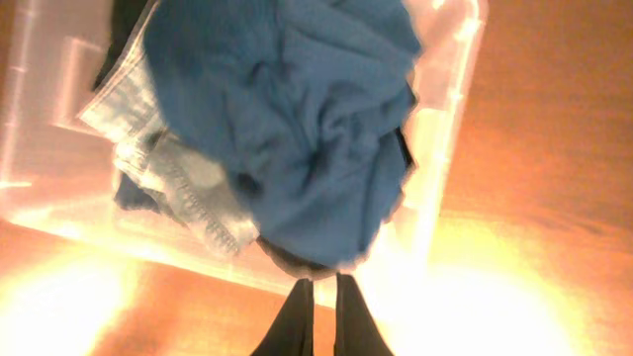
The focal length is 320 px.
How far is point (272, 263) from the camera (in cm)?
29.2
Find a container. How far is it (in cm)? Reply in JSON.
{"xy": [450, 118], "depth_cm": 25.7}
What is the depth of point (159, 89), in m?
0.271
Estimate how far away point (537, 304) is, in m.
0.380
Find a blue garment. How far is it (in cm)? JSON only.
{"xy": [308, 129], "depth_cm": 26.0}
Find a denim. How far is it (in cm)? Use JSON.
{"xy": [169, 169], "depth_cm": 29.2}
